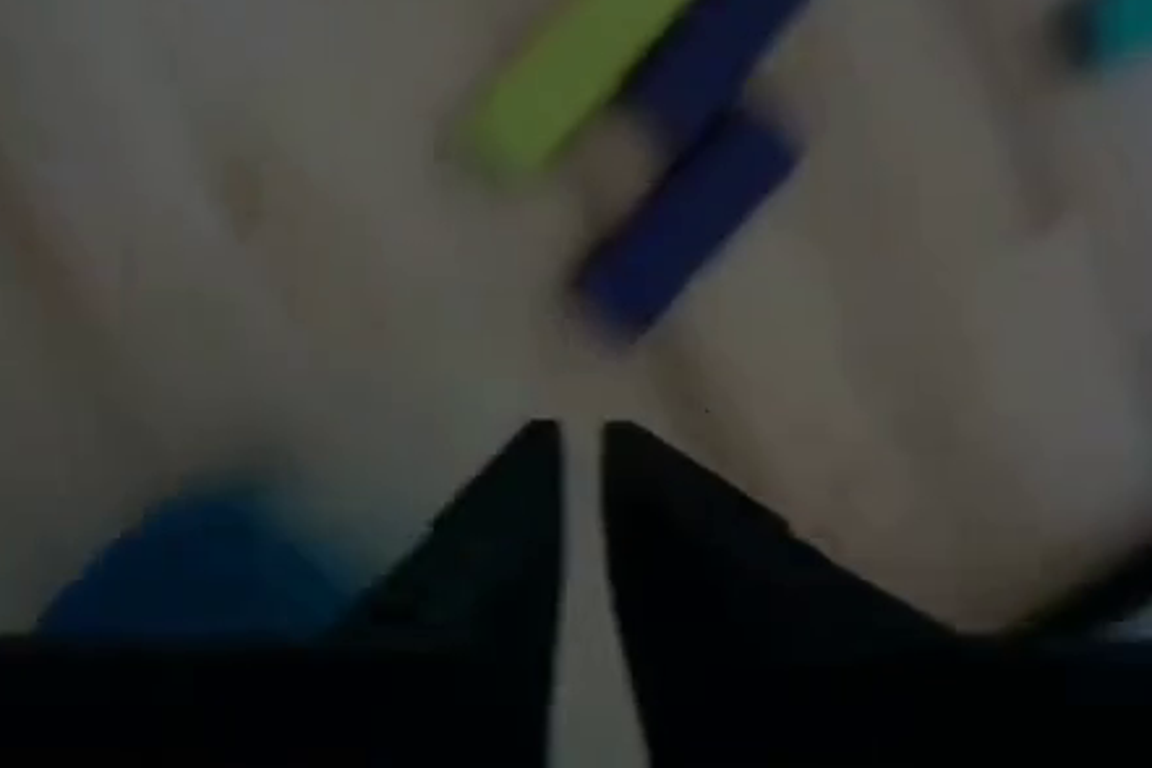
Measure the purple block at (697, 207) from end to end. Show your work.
Physical span ≈ 7.2 cm
Edges: (592, 320), (774, 126)
Span in pixels = sqrt((774 - 592)^2 + (320 - 126)^2) = 266 px
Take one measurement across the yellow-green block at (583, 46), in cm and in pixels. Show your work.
Physical span ≈ 2.4 cm
Edges: (555, 19), (621, 82)
Span in pixels = sqrt((621 - 555)^2 + (82 - 19)^2) = 91 px
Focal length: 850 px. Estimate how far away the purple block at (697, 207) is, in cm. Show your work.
Distance from the camera = focal length * physical span / span in pixels = 850 * 7.2 / 266 = 23.0 cm
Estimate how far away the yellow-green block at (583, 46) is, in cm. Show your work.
Distance from the camera = focal length * physical span / span in pixels = 850 * 2.4 / 91 = 22.4 cm
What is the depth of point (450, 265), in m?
0.232
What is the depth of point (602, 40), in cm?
21.9
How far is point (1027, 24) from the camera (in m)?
0.255
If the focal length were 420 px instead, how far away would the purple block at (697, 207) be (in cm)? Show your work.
Distance from the camera = focal length * physical span / span in pixels = 420 * 7.2 / 266 = 11.4 cm
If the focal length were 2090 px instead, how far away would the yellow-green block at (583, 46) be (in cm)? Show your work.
Distance from the camera = focal length * physical span / span in pixels = 2090 * 2.4 / 91 = 55.1 cm
